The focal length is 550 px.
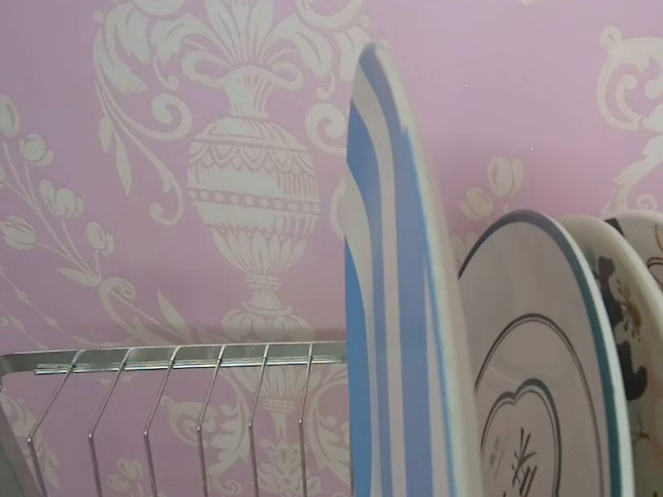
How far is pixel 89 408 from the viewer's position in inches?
19.22

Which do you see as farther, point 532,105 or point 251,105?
point 251,105

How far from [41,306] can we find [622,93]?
1.345ft

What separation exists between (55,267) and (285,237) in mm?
164

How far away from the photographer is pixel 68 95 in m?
0.366

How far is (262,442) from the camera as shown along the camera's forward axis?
1.517ft

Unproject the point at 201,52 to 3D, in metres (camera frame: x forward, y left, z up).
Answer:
(0.330, 0.064, 0.099)

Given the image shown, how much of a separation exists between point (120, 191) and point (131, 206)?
0.010 m

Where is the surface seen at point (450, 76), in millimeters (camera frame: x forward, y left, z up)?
(294, -66, 87)

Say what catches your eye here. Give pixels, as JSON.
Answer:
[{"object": "blue-white striped plate", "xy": [407, 389]}, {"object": "teal-rimmed plate", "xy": [541, 429]}]

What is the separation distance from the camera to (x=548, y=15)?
26.6 cm

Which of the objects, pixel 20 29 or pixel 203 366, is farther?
pixel 20 29

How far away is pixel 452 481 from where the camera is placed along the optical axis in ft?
0.254

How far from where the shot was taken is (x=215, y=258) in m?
0.392

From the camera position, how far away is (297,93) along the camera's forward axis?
1.065 feet

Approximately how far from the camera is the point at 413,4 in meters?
0.284

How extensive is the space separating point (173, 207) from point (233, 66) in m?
0.098

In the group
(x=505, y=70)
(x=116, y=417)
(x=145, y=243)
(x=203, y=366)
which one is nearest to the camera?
(x=505, y=70)
